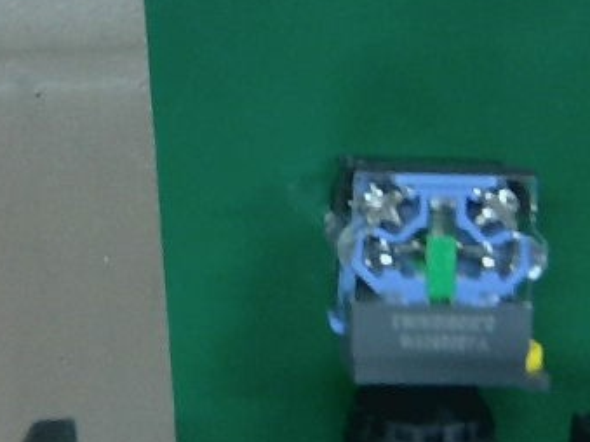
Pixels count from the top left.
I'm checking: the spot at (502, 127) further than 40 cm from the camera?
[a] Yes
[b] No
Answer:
b
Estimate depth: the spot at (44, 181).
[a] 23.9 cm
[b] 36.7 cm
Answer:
a
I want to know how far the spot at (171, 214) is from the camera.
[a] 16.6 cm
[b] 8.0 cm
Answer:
a
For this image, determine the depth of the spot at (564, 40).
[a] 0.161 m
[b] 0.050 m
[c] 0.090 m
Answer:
a
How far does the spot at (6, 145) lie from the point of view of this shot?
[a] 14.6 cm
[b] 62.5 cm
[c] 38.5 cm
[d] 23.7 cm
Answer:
d
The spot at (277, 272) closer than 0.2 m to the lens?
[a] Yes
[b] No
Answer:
a
